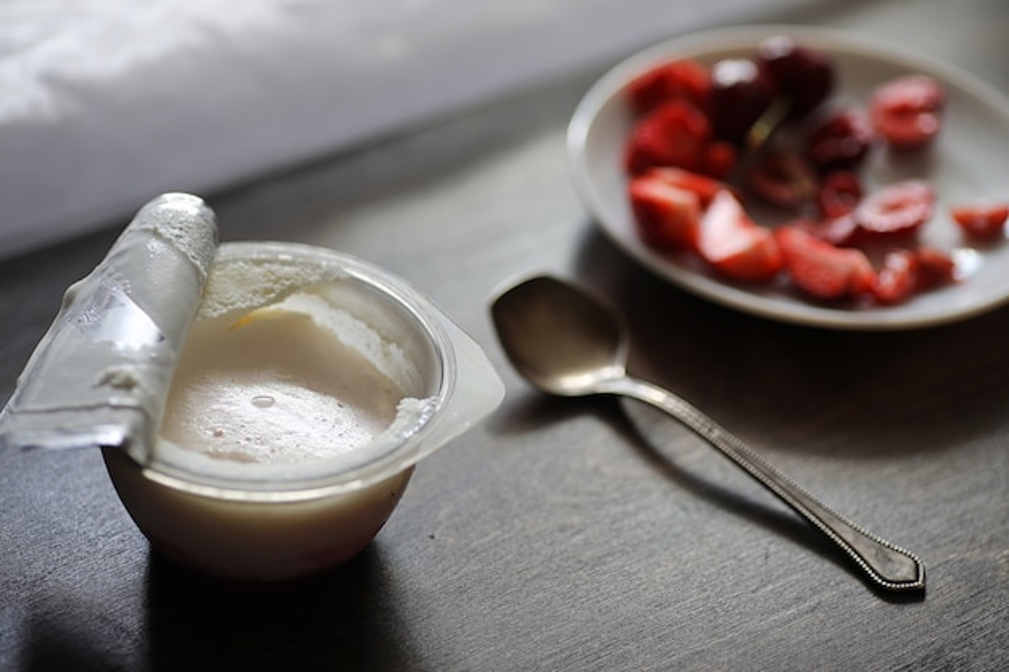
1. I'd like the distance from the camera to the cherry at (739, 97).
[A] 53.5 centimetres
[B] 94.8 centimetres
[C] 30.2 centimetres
[A]
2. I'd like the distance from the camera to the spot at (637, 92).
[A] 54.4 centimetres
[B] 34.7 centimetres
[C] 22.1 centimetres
[A]
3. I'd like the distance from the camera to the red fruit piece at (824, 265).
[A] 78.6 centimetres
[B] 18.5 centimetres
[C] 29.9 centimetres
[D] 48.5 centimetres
[D]
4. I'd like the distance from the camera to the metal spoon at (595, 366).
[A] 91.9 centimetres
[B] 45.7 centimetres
[B]
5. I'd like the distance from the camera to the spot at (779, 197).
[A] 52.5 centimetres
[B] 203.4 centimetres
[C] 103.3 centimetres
[A]
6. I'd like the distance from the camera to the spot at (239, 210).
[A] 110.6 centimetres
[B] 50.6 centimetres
[B]
